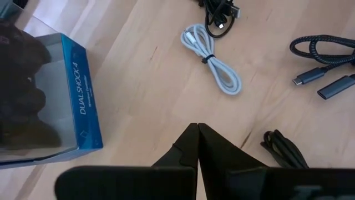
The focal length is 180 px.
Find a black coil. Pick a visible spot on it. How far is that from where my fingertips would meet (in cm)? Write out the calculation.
Where the fingertips would meet: pixel (195, 133), depth ≈ 11.0 cm
Black coil: pixel (284, 149), depth ≈ 19.1 cm
Ahead = object depth - fingertip depth = 19.1 - 11.0 = 8.1 cm
Right of the fingertips ≈ 10.2 cm
Down from the fingertips ≈ 3.2 cm
Straight-line distance = √(ahead² + right² + down²) = √(8.1² + 10.2² + 3.2²) = 13.4 cm
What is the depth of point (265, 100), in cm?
22.6
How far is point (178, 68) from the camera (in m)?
0.262
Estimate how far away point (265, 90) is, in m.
0.228
